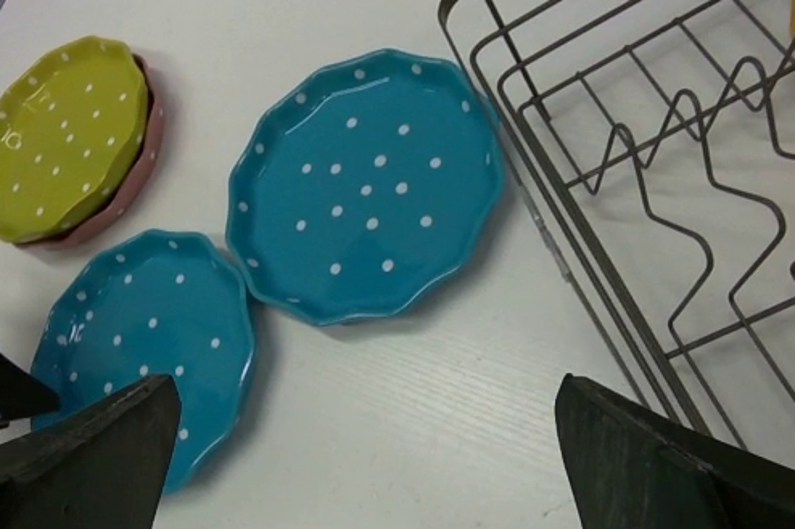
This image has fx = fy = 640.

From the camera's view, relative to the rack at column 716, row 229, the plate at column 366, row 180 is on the left.
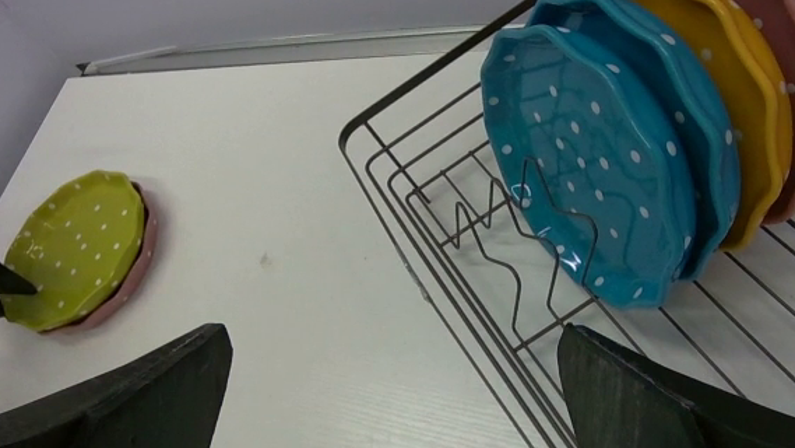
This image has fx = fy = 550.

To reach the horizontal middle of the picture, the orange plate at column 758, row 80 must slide left.
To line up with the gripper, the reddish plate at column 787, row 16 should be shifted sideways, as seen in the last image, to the left.
